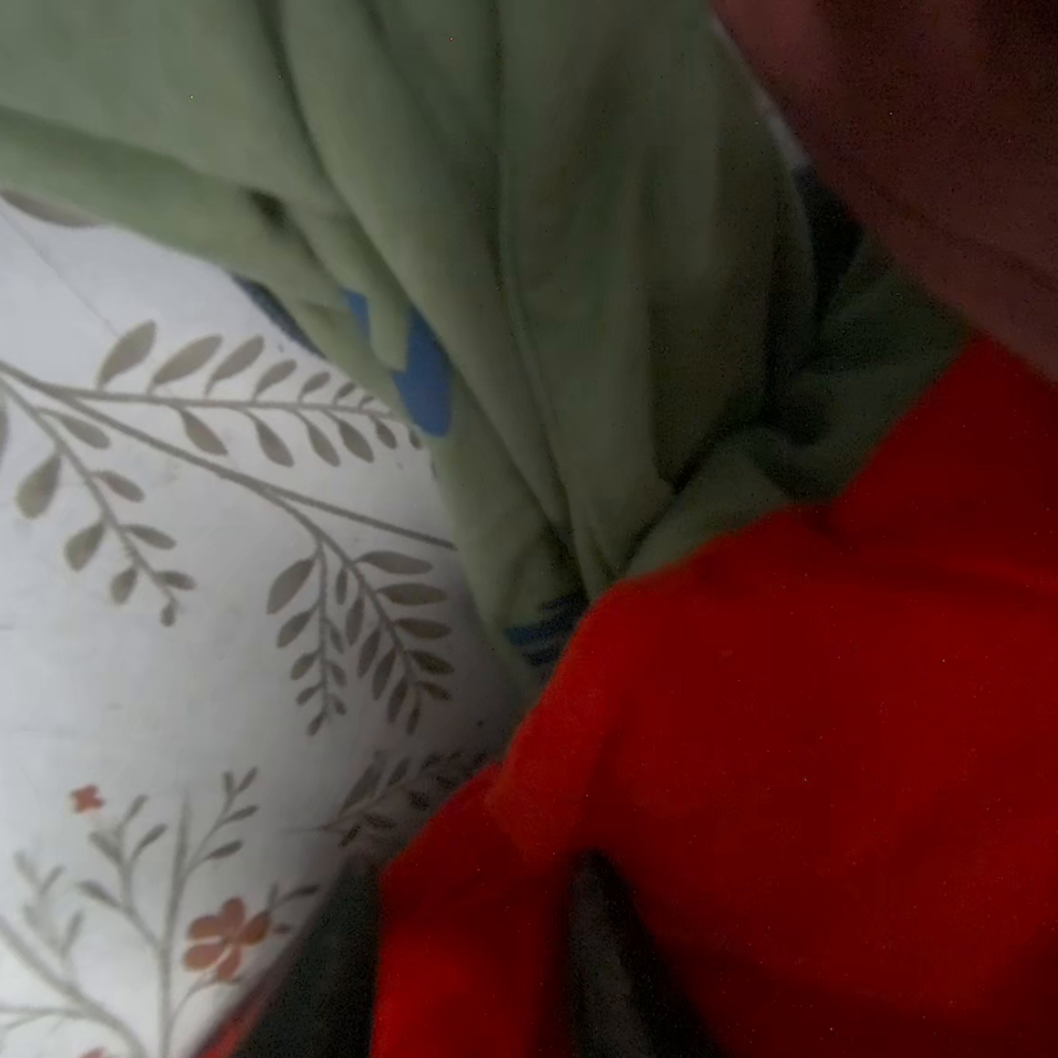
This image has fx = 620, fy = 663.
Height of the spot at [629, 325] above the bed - 4 centimetres.
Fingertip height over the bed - 2 centimetres.
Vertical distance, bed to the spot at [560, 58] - 4 centimetres.
